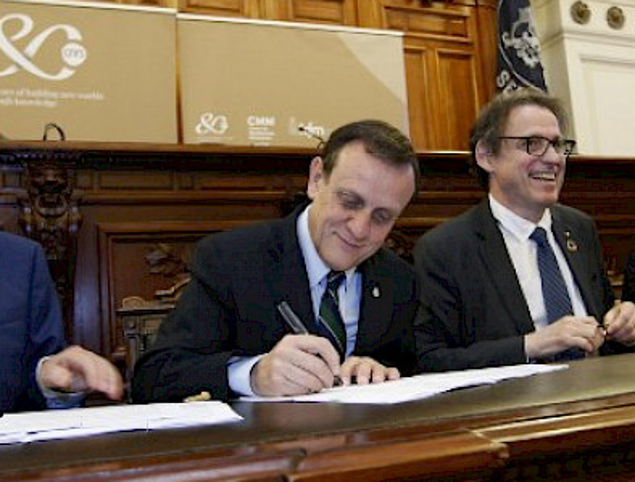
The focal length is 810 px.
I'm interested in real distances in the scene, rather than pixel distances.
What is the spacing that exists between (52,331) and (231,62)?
3348 mm

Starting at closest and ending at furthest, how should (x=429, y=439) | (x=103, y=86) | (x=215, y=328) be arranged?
(x=429, y=439) → (x=215, y=328) → (x=103, y=86)

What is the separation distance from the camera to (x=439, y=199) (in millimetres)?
3296

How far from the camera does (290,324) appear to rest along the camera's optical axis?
5.25 ft

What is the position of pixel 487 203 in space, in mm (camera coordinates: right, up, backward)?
(479, 105, -2271)

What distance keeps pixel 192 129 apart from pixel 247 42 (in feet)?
2.20

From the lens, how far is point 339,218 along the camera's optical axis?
169cm

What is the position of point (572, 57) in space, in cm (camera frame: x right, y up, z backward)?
(185, 133, -582)

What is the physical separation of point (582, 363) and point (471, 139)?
3.58 ft

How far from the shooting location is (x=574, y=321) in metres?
1.70

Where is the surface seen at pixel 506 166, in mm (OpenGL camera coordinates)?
(526, 206, -2235)

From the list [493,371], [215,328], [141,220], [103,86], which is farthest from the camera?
[103,86]

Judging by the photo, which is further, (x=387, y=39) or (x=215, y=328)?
(x=387, y=39)

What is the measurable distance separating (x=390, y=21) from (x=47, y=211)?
12.3ft

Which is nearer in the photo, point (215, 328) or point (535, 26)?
point (215, 328)

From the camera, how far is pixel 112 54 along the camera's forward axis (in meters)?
4.56

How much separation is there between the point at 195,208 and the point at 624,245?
1983 mm

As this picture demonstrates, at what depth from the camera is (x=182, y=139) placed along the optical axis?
15.5ft

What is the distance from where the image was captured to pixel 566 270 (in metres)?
2.22

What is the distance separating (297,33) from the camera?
4987mm

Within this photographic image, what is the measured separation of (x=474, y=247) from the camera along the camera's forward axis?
2.13 meters

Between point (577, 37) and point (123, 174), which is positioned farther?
point (577, 37)

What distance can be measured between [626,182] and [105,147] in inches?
93.6
